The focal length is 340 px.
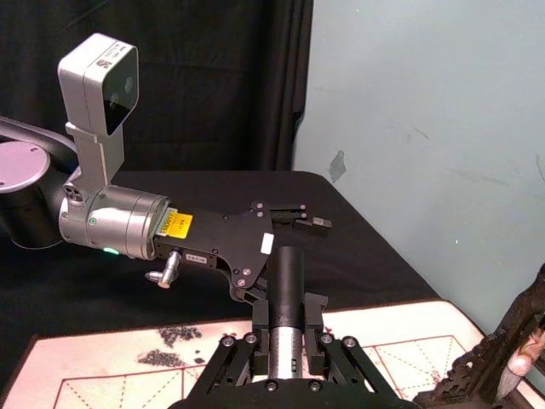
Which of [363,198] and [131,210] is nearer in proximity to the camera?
[131,210]

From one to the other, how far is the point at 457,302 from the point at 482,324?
3.7cm

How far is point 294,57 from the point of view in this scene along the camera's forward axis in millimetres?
832

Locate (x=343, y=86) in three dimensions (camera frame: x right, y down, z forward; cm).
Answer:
(14.9, -24.1, 68.2)

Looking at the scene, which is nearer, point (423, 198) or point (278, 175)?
point (423, 198)

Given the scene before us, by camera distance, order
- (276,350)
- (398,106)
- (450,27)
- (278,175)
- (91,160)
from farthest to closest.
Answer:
1. (278,175)
2. (398,106)
3. (450,27)
4. (91,160)
5. (276,350)

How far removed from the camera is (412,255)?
0.501 m

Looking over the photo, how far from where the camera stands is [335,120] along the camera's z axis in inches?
28.32

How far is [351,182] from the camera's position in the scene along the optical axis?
669mm

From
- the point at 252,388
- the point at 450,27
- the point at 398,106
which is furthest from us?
the point at 398,106

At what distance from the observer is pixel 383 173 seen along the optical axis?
1.856ft

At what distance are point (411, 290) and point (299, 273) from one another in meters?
0.328

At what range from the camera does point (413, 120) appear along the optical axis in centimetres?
49.1

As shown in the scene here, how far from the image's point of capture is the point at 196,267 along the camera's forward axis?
0.441m

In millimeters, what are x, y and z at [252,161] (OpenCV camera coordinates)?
(-53, -126, 979)

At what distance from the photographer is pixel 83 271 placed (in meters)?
0.415

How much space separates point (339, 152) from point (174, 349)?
20.39 inches

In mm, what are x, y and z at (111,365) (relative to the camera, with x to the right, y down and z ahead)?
(-147, 149, 308)

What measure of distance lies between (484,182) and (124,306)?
0.432 m

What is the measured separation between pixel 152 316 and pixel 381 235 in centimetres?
38.9

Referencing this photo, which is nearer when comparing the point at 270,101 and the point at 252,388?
the point at 252,388

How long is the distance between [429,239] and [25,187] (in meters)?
0.467

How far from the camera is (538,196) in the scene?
0.326m
